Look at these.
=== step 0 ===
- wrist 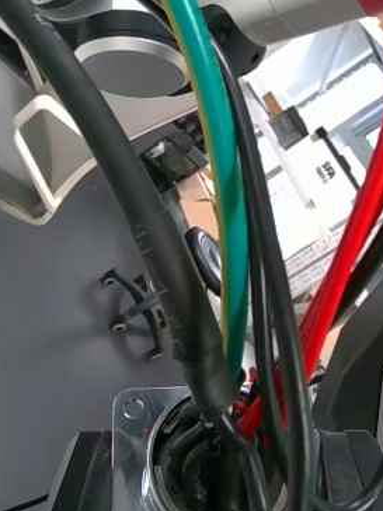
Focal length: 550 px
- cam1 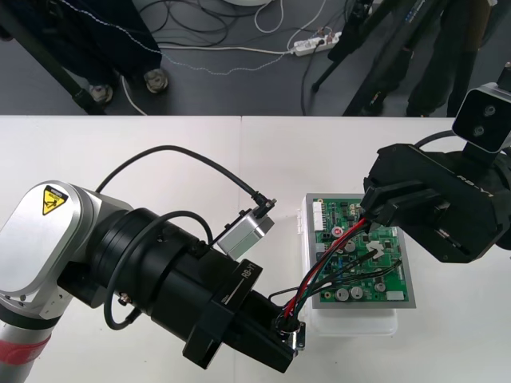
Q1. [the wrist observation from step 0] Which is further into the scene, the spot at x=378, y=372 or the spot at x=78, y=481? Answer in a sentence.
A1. My answer is the spot at x=378, y=372.

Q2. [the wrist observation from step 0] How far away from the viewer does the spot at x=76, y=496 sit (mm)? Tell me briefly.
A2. 96 mm or so.

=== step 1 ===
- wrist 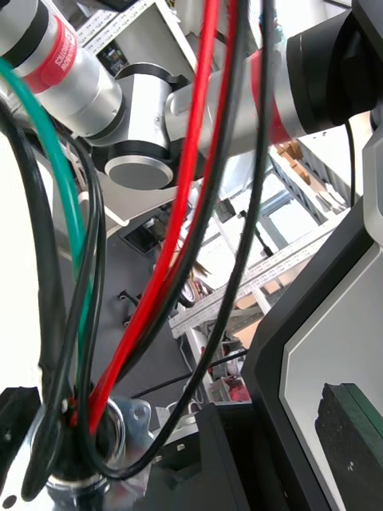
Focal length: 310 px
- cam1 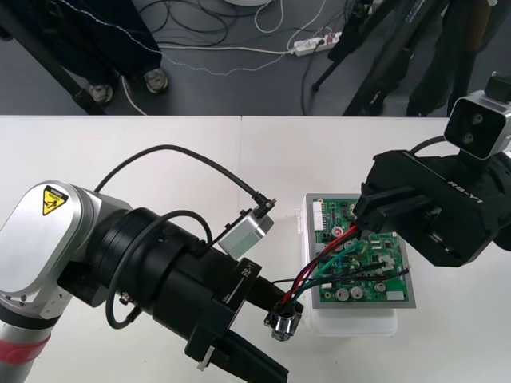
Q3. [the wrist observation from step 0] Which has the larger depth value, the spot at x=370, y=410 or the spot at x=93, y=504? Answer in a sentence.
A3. It would be the spot at x=370, y=410.

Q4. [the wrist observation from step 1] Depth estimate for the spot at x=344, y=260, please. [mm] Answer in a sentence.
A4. I'd say 166 mm.

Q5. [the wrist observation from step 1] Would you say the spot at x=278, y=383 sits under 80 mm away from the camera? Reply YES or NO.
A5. NO

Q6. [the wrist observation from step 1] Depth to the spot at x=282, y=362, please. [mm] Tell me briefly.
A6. 175 mm, roughly.

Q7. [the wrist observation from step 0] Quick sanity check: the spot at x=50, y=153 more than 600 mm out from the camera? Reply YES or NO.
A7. YES

